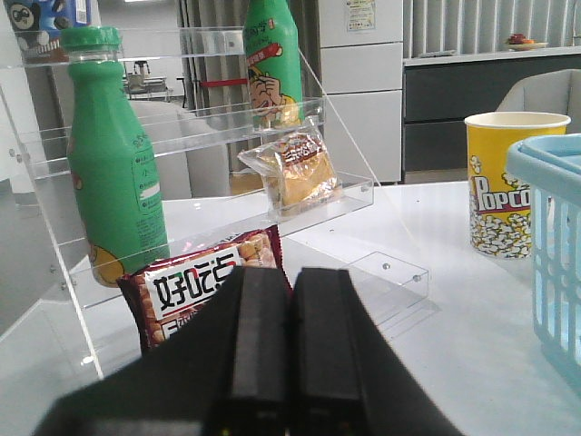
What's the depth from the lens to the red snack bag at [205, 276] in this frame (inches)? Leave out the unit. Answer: 14.1
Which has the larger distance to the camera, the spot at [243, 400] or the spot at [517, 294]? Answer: spot at [517, 294]
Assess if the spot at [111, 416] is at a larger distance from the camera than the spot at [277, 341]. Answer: No.
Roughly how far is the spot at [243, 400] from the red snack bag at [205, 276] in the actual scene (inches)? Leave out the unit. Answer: 11.6
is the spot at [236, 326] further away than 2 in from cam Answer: Yes.
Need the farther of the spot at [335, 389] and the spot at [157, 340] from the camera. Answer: spot at [157, 340]
